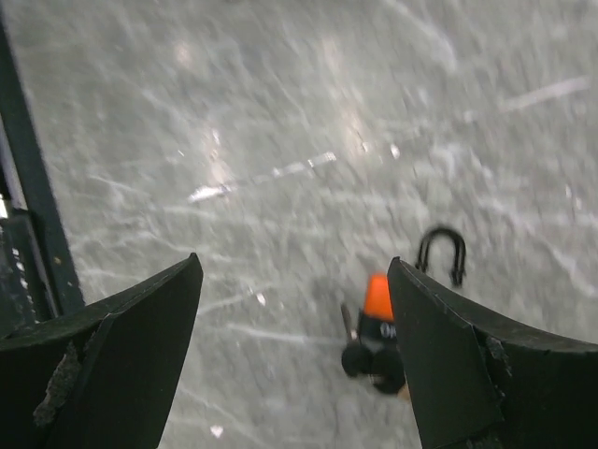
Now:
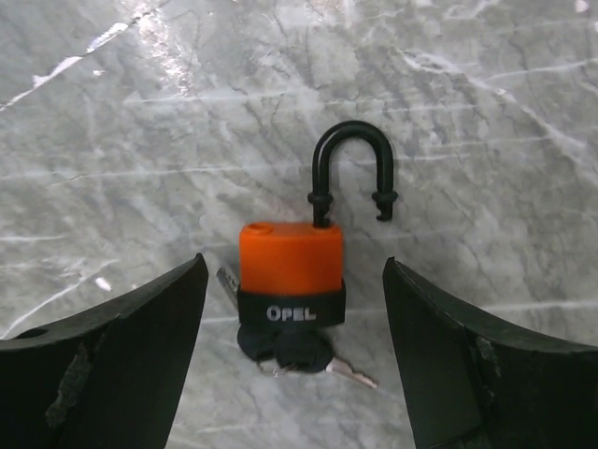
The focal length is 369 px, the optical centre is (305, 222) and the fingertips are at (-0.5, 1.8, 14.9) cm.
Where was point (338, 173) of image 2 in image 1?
[432, 255]
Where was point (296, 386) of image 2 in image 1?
[371, 408]
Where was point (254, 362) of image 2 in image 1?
[349, 377]
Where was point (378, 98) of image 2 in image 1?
[460, 217]
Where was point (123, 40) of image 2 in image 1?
[331, 164]
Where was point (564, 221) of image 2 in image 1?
[565, 311]
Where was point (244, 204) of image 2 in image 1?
[371, 262]
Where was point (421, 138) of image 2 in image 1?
[481, 244]
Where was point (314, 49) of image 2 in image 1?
[430, 185]
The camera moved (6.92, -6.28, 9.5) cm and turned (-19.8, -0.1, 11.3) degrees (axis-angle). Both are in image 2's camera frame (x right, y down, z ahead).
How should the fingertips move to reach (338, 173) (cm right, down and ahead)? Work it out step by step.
Match in image 1: (432, 255)
Lens distortion: small
With the camera's turn undone = (432, 255) rotated by (19.8, 0.1, -11.3) degrees = (429, 99)
Parallax in x = 429 − 338 = 91 px
Pixels from centre = 429 − 305 = 124 px
Depth = (focal length × move right − pixels from centre × move ahead) / parallax = (369 × 6.92 − 124 × 9.5) / 91 = (2553.48 − 1178) / 91 = 1375.48 / 91 = 15.1 cm
Right of the camera = (x − centre x) × depth / focal length = (338 − 305) × 15.1 / 369 = 1.4 cm
Down from the camera = (y − centre y) × depth / focal length = (173 − 222) × 15.1 / 369 = -2.0 cm
From the fingertips = (right, down, depth) − fingertips = (1.4, -2.0, 15.1) − (-0.5, 1.8, 14.9) = (1.9, -3.8, 0.2) cm
Would closing now pinch that exact spot? no
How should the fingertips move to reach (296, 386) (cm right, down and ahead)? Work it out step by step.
Match in image 1: (371, 408)
Lens distortion: small
With the camera's turn undone = (371, 408) rotated by (19.8, 0.1, -11.3) degrees = (385, 253)
Parallax in y = 253 − 386 = -133 px
Pixels from centre = 253 − 222 = 31 px
Depth = (focal length × move down − pixels from centre × move ahead) / parallax = (369 × (-6.28) − 31 × 9.5) / (-133) = (-2317.32 − 294.5) / (-133) = -2611.82 / (-133) = 19.6 cm
Right of the camera = (x − centre x) × depth / focal length = (296 − 305) × 19.6 / 369 = -0.5 cm
Down from the camera = (y − centre y) × depth / focal length = (386 − 222) × 19.6 / 369 = 8.7 cm
From the fingertips = (right, down, depth) − fingertips = (-0.5, 8.7, 19.6) − (-0.5, 1.8, 14.9) = (0.0, 6.9, 4.7) cm
Would closing now pinch that exact spot? no
